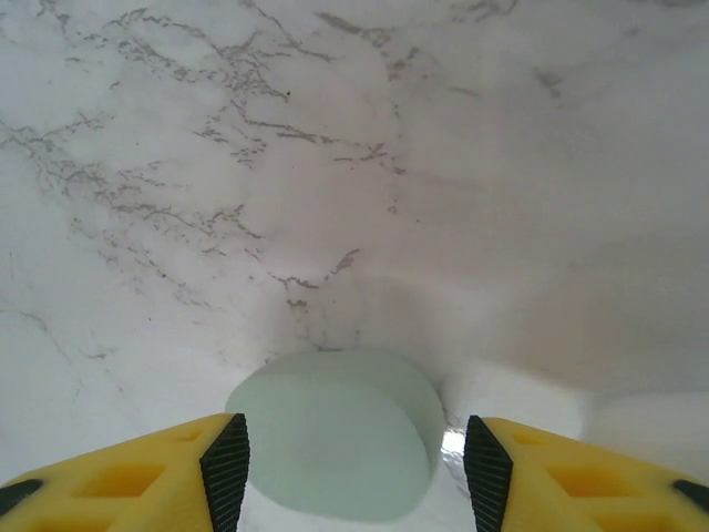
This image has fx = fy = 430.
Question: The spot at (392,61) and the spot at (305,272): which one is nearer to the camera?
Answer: spot at (392,61)

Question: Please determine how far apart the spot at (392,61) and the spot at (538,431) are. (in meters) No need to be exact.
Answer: 0.09

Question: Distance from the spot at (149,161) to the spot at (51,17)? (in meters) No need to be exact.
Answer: 0.06

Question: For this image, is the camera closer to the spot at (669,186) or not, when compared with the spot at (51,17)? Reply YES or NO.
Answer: YES.

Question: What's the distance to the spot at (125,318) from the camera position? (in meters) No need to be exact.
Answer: 0.16

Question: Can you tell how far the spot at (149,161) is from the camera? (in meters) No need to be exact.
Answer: 0.14

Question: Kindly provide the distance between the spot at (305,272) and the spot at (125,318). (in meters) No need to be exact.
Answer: 0.09

